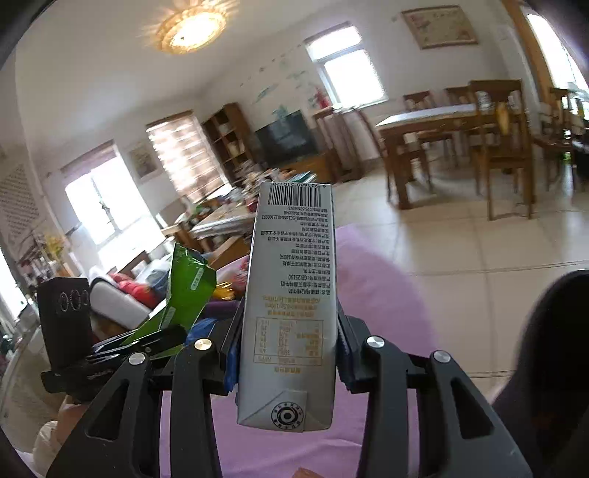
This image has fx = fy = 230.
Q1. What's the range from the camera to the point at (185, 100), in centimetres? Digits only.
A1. 369.8

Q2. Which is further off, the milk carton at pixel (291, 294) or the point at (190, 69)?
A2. point at (190, 69)

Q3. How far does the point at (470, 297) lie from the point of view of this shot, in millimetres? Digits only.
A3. 894

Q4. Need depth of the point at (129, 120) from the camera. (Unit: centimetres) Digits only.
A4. 283.8

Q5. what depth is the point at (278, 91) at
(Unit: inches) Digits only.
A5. 130.8

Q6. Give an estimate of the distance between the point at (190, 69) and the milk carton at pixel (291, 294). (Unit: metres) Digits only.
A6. 4.479

